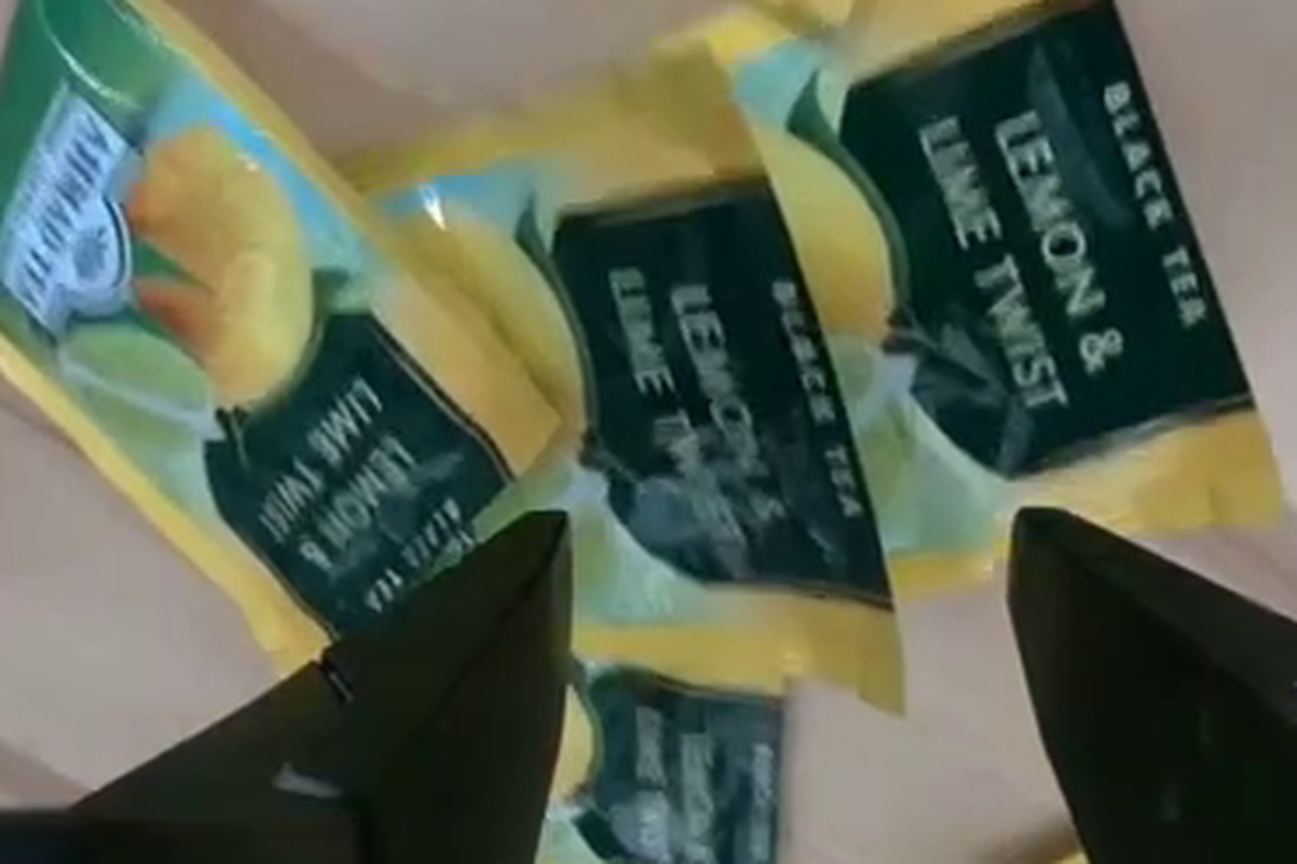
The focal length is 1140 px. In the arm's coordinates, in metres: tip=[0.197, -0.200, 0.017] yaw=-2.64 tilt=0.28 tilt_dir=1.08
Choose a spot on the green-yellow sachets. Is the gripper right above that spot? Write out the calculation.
Green-yellow sachets: at (714, 404)
Where the gripper would land: (847, 472)
Gap right in the picture ~ -0.015 m
Gap up in the picture ~ 0.006 m
Picture right, in the arm's axes = (cos(yaw), sin(yaw)) = (cos(-2.64), sin(-2.64)) = (-0.877, -0.481)
Picture up, in the arm's axes = (-sin(yaw), cos(yaw)) = (0.481, -0.877)
Move = gap right * picture right + gap up * picture up = -0.015 * (-0.877, -0.481) + 0.006 * (0.481, -0.877) = (0.016, 0.002) m
Goal = tip + move = (0.197, -0.200) + (0.016, 0.002) = (0.213, -0.198) m
Length of the move = sqrt(0.016**2 + 0.002**2) = 0.016 m
Lined up (within 0.02 m)? 0.016 < 0.02, so yes
